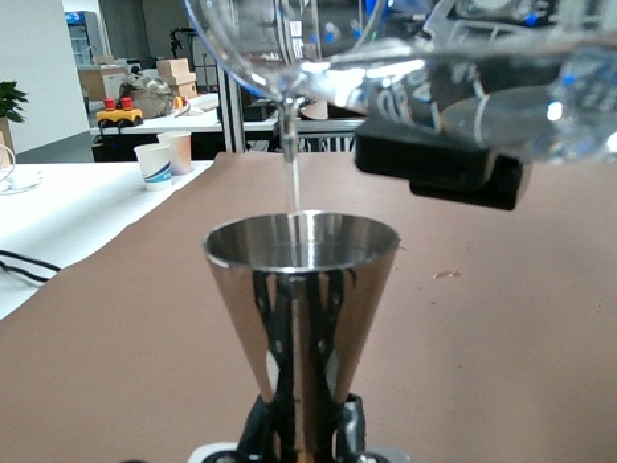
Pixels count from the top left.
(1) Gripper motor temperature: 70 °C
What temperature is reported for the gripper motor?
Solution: 70 °C
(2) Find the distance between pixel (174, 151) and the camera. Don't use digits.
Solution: one hundred eleven centimetres
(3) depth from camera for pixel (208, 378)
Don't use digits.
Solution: forty-three centimetres
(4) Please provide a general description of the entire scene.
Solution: A clear liquid streams from a transparent vessel into a shiny, cone-shaped metal cup held by dark gripper fingers. Beneath them is a brown-covered surface, with a white surface and two cups to the left. Cardboard boxes, a yellow toy-like object with red parts and a green plant are visible in the background.
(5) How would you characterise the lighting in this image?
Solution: The scene is brightly lit, with visible reflections on the shiny surfaces.
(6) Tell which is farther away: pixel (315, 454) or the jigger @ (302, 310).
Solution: pixel (315, 454)
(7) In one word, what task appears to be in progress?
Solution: Pouring
